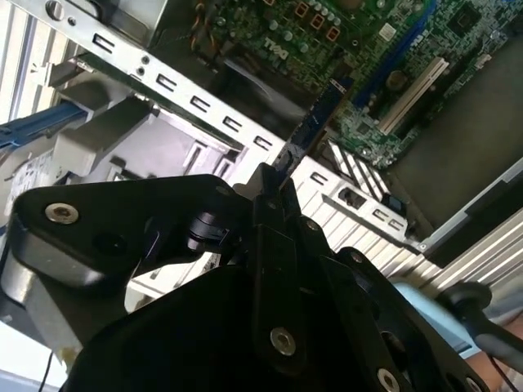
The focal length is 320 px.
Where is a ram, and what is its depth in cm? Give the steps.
Position in the image: (315, 123)
Edge pixels: (277, 173), (346, 77)
Span in pixels = sqrt((346 - 277)^2 + (173 - 77)^2) = 118 px
True span: about 5.0 cm
Distance = focal length * true span / span in pixels = 320 * 5.0 / 118 = 13.6 cm
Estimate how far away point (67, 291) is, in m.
0.068
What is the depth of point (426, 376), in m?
0.080
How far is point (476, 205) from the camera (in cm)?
22.4
